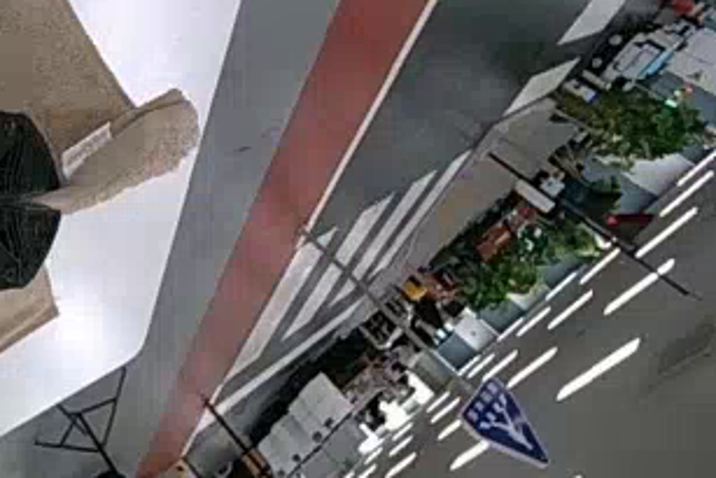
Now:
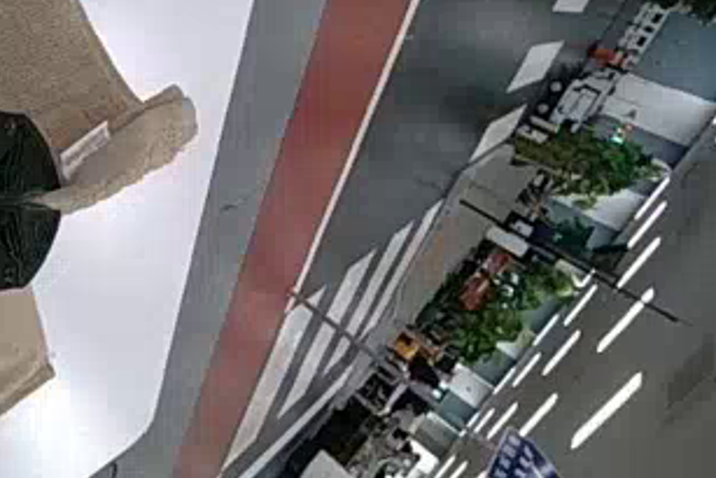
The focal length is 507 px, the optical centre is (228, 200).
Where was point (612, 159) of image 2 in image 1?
[659, 124]
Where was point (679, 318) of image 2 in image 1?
[690, 292]
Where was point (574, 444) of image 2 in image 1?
[561, 395]
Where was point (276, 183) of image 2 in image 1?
[295, 126]
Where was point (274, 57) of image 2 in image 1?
[302, 4]
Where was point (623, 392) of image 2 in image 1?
[618, 355]
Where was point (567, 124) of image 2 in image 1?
[620, 82]
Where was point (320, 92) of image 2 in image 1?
[349, 40]
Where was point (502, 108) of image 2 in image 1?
[550, 61]
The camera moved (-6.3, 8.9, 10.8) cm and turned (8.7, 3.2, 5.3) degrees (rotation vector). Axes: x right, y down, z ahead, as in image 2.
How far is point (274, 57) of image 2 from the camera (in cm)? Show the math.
Match in image 1: (302, 4)
Lens distortion: small
Corrected for the turn = (302, 4) rotated by (-8.7, -3.2, -5.3) degrees = (257, 85)
Disparity in y = 85 - 57 = 28 px
Pixels from centre = 85 - 200 = -115 px
Depth = (focal length × move down - pixels from centre × move ahead) / disparity = (507 × 8.9 - (-115) × 10.8) / 28 = (4512.3 - (-1242)) / 28 = 5754.3 / 28 = 205.5 cm
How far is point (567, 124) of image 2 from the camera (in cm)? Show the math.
Match in image 1: (620, 82)
Lens distortion: small
Corrected for the turn = (620, 82) rotated by (-8.7, -3.2, -5.3) degrees = (559, 132)
Disparity in x = 559 - 567 = -8 px, too small to triangulate
Depth ≈ 814.3 cm
